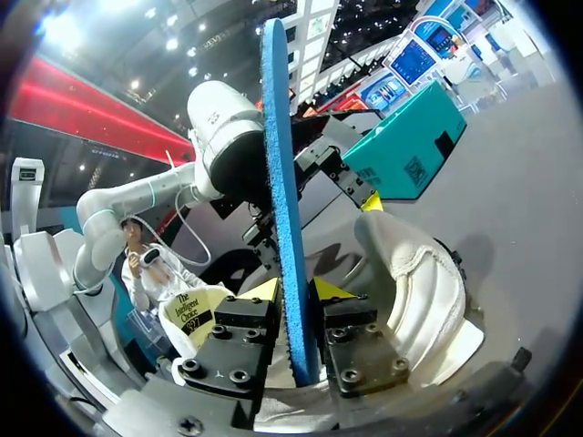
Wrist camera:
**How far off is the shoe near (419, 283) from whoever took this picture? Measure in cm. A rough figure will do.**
7 cm

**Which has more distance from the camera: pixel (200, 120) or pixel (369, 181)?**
pixel (369, 181)

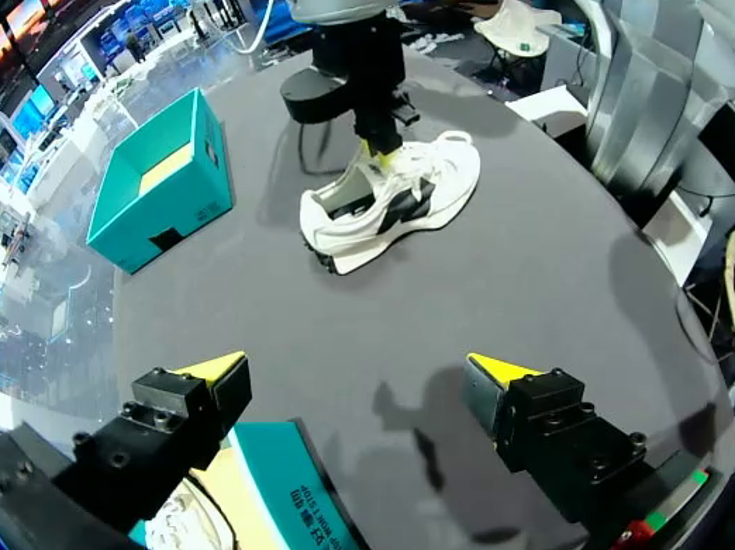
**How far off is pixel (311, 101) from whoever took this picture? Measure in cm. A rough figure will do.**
21 cm

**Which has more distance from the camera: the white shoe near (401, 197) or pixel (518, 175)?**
pixel (518, 175)

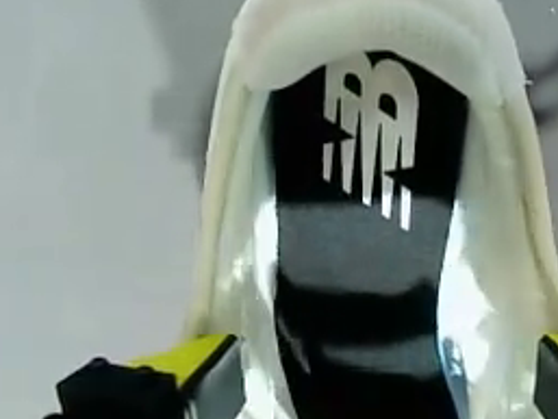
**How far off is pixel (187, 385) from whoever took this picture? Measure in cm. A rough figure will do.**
9 cm

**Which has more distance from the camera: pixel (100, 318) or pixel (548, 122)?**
pixel (100, 318)

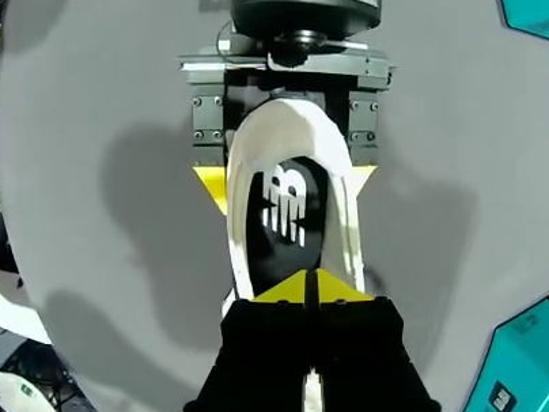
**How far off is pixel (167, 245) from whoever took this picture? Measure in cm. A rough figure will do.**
25 cm

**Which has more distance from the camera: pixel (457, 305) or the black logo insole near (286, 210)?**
pixel (457, 305)

